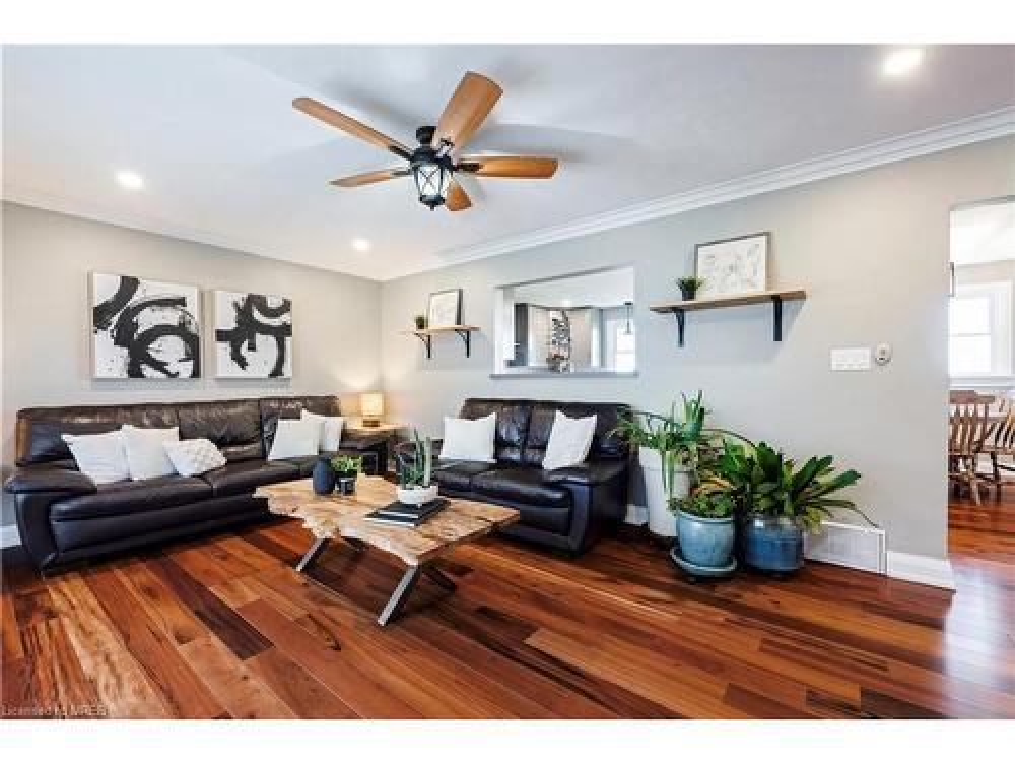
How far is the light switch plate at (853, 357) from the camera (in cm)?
258.2
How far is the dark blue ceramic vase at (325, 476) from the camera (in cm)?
253.3
